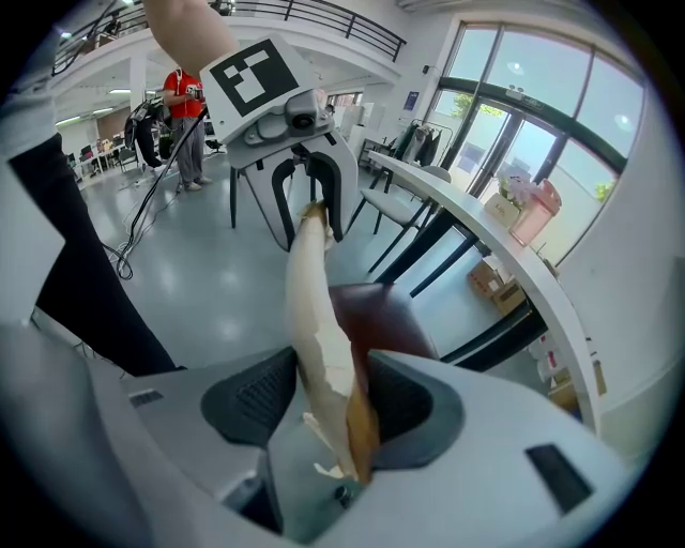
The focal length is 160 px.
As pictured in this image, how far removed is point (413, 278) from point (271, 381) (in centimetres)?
139.5

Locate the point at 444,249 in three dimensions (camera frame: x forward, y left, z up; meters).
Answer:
(1.805, -1.397, 0.292)

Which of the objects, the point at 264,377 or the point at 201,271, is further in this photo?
the point at 201,271

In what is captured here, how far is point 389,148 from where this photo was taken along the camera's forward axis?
3046mm

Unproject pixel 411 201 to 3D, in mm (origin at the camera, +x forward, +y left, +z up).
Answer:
(2820, -1499, 1387)

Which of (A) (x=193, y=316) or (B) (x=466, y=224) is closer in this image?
(B) (x=466, y=224)

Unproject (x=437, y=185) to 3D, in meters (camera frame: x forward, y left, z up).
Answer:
(0.270, -0.207, 0.176)

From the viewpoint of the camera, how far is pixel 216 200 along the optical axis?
1.34 metres

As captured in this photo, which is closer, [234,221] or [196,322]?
[196,322]

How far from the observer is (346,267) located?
1167 mm

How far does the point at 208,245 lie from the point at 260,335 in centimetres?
77.6

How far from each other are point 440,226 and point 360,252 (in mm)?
945

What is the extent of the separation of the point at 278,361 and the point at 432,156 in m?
3.78

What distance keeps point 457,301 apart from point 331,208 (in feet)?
5.30

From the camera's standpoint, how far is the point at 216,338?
2.094ft

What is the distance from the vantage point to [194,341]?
0.59m

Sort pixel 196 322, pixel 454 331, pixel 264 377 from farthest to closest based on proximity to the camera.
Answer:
pixel 454 331
pixel 196 322
pixel 264 377

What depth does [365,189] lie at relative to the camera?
1088 millimetres

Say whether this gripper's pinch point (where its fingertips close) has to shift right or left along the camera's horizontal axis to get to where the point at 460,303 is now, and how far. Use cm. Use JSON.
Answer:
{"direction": "right", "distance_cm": 117.5}

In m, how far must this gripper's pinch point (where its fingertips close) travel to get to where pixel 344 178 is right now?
0.15

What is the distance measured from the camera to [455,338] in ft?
3.21

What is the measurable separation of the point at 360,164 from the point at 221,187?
3740 millimetres

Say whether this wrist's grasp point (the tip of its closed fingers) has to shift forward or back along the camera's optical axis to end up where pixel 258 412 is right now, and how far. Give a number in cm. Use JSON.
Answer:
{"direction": "back", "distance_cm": 5.2}

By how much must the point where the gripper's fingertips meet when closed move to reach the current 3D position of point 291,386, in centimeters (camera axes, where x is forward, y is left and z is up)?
(-1.1, 2.2, -2.5)

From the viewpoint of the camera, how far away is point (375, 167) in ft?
11.87

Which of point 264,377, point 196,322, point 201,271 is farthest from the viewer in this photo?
point 201,271

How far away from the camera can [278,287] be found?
0.92m
